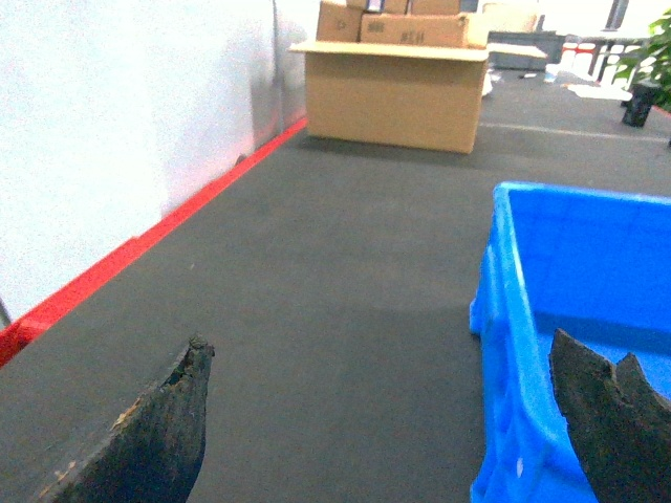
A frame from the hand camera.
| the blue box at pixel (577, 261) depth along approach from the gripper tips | 32.7 cm |
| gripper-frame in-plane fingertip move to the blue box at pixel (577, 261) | right: 25.1 cm, down: 16.9 cm |
